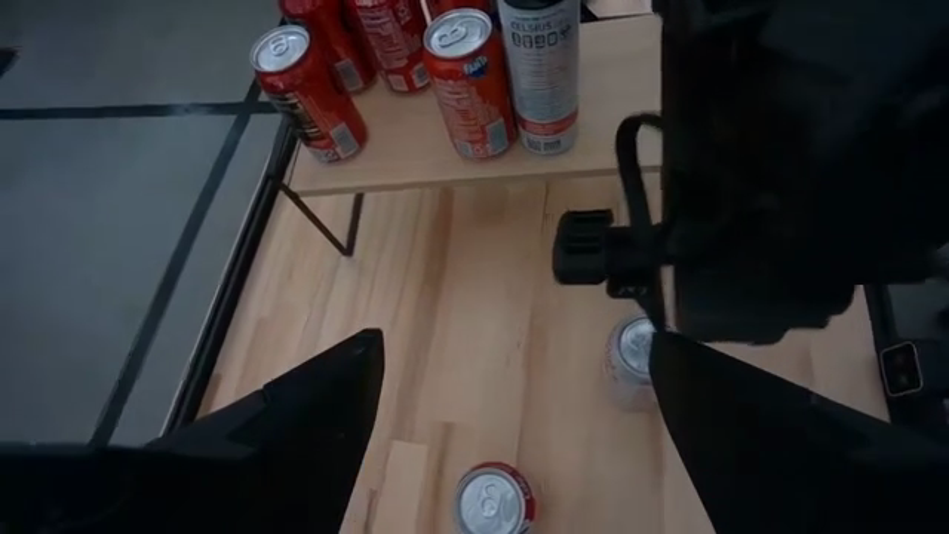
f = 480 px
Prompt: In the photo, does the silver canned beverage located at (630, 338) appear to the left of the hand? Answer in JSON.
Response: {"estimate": false}

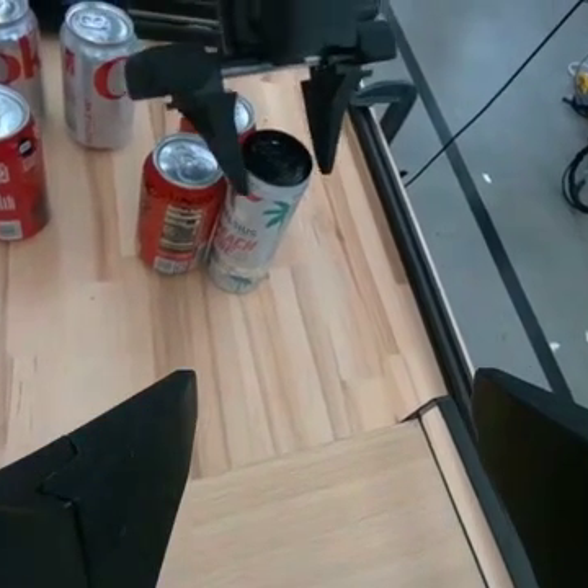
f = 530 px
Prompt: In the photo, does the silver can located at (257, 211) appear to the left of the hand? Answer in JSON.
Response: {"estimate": true}

